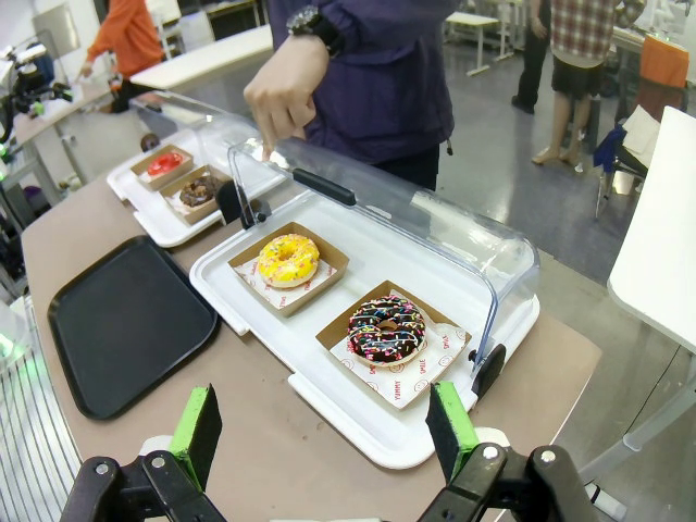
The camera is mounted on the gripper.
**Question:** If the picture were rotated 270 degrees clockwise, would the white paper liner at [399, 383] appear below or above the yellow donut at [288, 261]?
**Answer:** above

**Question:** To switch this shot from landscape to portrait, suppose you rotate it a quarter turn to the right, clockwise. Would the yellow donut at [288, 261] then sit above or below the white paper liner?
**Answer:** above

